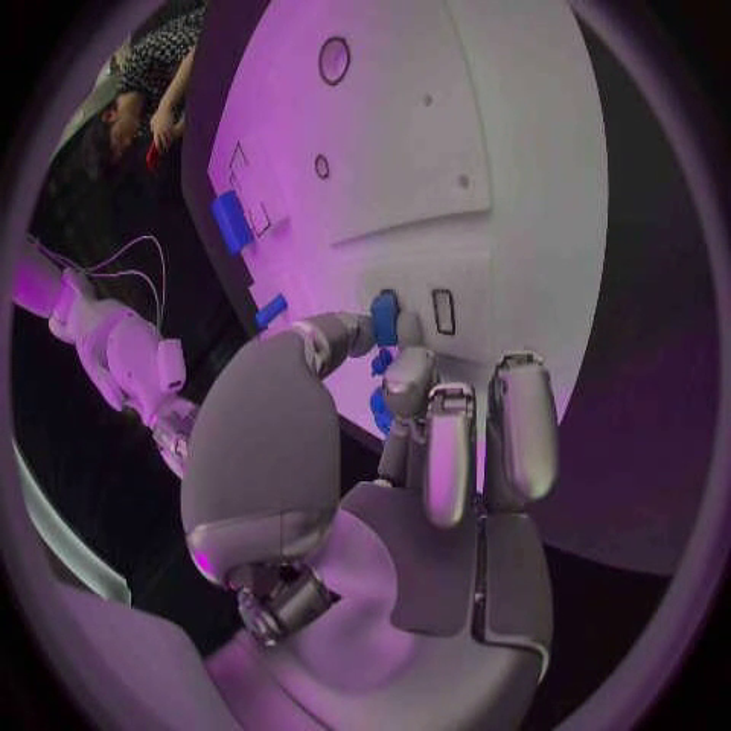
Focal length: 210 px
<question>Depth check: which is nearer the camera, pixel [367, 284] or pixel [427, 207]?</question>
<answer>pixel [427, 207]</answer>
<question>Which is nearer in depth, pixel [351, 418] or pixel [401, 177]?</question>
<answer>pixel [401, 177]</answer>
<question>Depth to pixel [419, 218], please. (in centimetres)</question>
<answer>9</answer>
<question>Where along the depth axis is pixel [430, 319], counting from the camera? (in centimetres)</question>
<answer>12</answer>
<question>Pixel [308, 217] is how far from pixel [351, 418]? (in centimetres)</question>
<answer>26</answer>
<question>Between pixel [367, 284] and pixel [419, 218], what's the distance? (in centimetres)</question>
<answer>6</answer>
